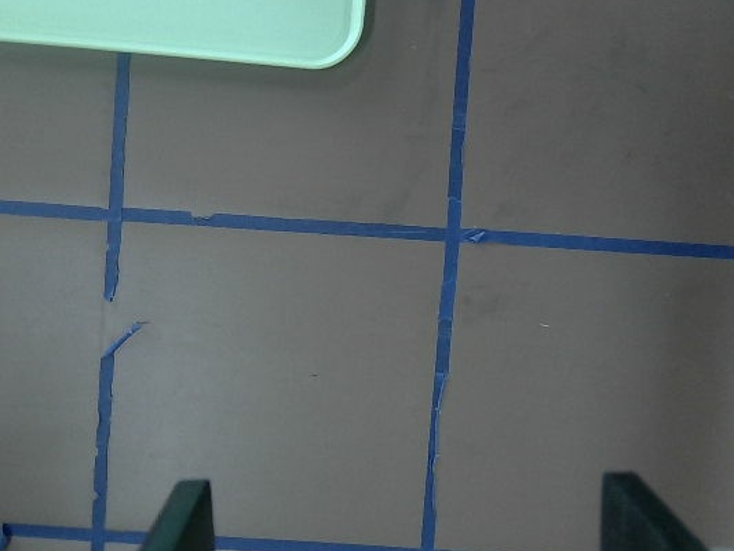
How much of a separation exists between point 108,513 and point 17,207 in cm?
23.2

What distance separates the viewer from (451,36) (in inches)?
17.84

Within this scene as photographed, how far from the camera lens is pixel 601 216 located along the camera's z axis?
0.465 meters

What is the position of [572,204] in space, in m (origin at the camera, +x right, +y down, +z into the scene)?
(0.148, -0.051, 0.464)

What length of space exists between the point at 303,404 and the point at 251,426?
0.042 m

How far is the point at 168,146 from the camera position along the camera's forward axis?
452mm

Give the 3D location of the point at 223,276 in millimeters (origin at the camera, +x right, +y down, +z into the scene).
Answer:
(-103, 0, 460)

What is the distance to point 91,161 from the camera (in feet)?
1.479

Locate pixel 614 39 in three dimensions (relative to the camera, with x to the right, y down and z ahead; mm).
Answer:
(177, -169, 457)

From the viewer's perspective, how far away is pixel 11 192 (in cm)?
45.1

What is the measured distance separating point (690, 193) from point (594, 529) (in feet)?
0.844

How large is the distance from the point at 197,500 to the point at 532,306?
1.211ft

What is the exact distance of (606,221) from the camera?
1.528 feet

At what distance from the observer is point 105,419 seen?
18.27 inches

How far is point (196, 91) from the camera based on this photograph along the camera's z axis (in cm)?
45.0

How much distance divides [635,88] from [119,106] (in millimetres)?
370

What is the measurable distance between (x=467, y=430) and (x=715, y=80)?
31.0 centimetres

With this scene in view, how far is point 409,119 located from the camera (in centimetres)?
45.6
